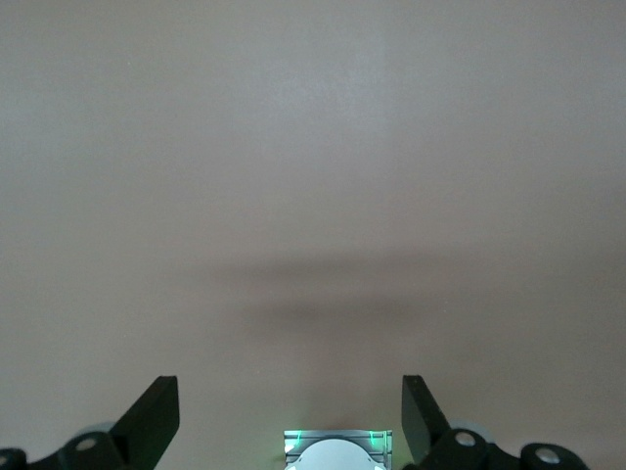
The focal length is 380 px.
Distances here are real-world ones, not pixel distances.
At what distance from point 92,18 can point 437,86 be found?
51.4cm

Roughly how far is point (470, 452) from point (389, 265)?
1.702ft

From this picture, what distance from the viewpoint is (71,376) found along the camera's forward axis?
680 mm

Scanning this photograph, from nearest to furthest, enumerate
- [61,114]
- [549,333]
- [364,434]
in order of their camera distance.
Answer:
[61,114], [549,333], [364,434]

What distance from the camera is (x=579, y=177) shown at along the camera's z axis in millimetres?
569

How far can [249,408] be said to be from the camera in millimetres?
679

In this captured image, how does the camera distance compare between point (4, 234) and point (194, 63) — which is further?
point (4, 234)

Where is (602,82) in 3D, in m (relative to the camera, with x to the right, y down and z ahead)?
(0.411, -0.225, 0.540)

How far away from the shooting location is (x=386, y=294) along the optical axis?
24.47 inches

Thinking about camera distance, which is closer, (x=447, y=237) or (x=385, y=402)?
(x=447, y=237)

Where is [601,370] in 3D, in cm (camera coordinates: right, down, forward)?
(48.1, 22.1, 63.4)

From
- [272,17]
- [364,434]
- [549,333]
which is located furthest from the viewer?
[364,434]

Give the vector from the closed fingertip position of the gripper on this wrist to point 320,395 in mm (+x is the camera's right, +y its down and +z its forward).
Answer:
(18, 212, 503)

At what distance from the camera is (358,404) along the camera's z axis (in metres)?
0.67

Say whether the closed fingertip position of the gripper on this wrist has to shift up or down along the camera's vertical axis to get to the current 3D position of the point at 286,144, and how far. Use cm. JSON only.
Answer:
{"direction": "up", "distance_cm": 20.6}

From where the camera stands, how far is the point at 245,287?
62.9 cm

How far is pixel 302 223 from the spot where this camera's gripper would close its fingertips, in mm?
446

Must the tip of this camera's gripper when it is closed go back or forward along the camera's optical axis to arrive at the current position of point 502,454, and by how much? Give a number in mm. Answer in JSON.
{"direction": "back", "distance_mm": 59}

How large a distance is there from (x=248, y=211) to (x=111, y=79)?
11.23 inches

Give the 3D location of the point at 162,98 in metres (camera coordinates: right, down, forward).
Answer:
(-0.232, -0.213, 0.570)

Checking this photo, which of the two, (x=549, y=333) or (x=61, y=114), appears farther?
(x=549, y=333)

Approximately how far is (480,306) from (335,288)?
0.24 metres

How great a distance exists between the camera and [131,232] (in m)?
0.62

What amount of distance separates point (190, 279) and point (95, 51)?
0.37 meters

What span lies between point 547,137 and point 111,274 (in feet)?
2.38

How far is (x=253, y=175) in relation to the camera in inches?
23.18

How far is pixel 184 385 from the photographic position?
0.67 metres
